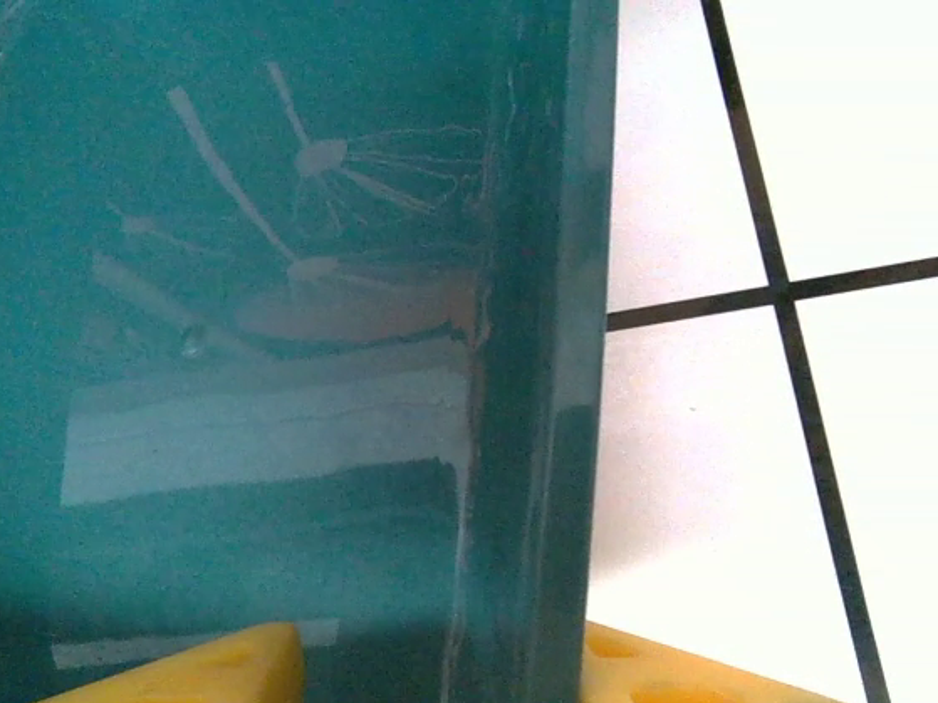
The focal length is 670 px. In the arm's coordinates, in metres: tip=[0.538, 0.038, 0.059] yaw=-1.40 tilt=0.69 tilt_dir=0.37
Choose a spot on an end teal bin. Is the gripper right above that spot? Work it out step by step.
End teal bin: pixel (235, 281)
Where the gripper would land: (448, 623)
Offset right in the image: about -0.047 m
Offset up in the image: about 0.076 m
Image right, in the arm's axes = (cos(yaw), sin(yaw)) = (cos(-1.40), sin(-1.40)) = (0.170, -0.985)
Image up, in the arm's axes = (-sin(yaw), cos(yaw)) = (0.985, 0.170)
Move = offset right * image right + offset up * image up = -0.047 * (0.170, -0.985) + 0.076 * (0.985, 0.170) = (0.067, 0.059) m
Goal = tip + move = (0.538, 0.038) + (0.067, 0.059) = (0.605, 0.097) m
Distance to move = sqrt(0.067^2 + 0.059^2) = 0.089 m
Lined up (within 0.02 m)? 0.089 >= 0.02, so no
